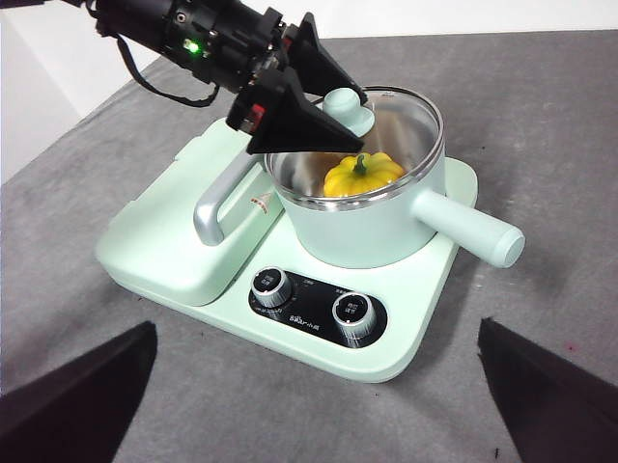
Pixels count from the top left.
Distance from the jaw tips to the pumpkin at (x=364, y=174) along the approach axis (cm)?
29.0 centimeters
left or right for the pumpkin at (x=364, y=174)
right
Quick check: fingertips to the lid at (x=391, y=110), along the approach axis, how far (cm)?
31.1 centimeters
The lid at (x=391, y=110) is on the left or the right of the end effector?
right
